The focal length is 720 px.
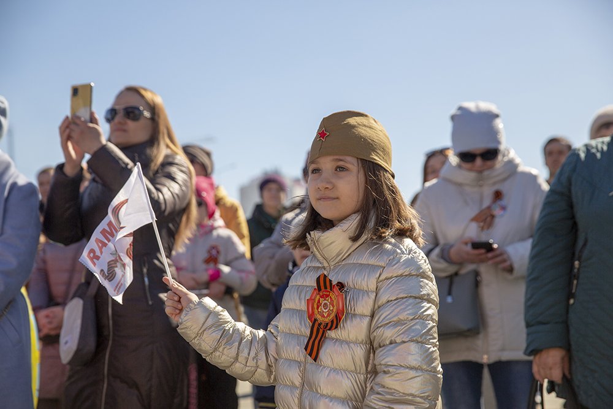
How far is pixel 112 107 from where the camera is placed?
4059 mm

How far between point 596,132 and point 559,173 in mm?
1345

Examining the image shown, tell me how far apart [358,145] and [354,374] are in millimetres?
845

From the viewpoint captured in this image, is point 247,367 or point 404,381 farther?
point 247,367

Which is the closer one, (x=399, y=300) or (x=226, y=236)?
(x=399, y=300)

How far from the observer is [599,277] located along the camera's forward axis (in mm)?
3299

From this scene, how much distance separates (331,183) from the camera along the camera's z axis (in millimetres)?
2754

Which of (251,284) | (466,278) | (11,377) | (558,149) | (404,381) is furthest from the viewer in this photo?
(558,149)

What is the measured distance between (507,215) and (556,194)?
829 mm

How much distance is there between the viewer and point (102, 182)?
12.0 ft

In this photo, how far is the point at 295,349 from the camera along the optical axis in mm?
2688

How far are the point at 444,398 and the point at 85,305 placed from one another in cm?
221

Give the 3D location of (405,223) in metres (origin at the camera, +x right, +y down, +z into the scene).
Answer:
(0.38, 0.07, 2.75)

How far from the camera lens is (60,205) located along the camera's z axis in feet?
12.2

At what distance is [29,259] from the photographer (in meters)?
3.56

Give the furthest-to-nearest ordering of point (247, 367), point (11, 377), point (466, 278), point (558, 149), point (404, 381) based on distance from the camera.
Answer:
point (558, 149) → point (466, 278) → point (11, 377) → point (247, 367) → point (404, 381)

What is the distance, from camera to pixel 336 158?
277 centimetres

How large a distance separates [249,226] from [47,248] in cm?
303

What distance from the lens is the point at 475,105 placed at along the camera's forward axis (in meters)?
4.75

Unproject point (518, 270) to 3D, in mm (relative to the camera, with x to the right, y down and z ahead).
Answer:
(1249, 389, 4254)

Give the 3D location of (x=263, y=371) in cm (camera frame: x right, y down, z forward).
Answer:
(-17, 65, 283)

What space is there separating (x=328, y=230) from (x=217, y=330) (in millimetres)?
579
